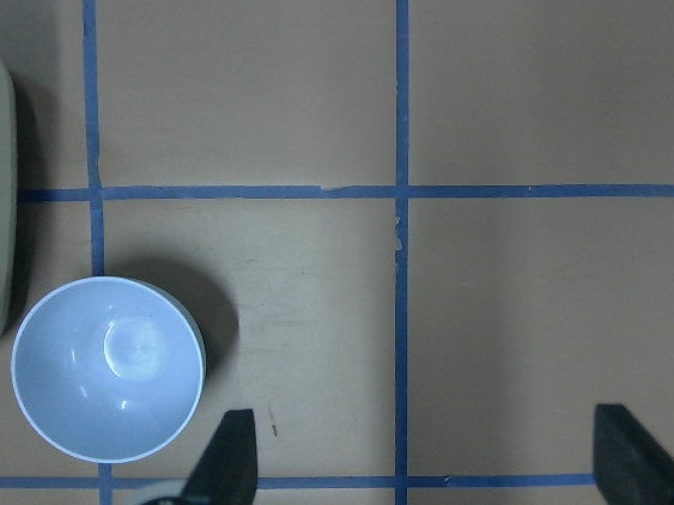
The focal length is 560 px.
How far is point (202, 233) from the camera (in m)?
0.439
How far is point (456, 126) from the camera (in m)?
0.435
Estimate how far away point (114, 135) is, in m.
0.432
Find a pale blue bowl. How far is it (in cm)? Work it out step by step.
Pixel: (107, 364)
Edges: (107, 277), (107, 462)
Size in pixels = 462 − 277 = 185 px
Real size ≈ 13.3 cm
Depth = focal length × real size / size in pixels = 560 × 13.3 / 185 = 40.3 cm
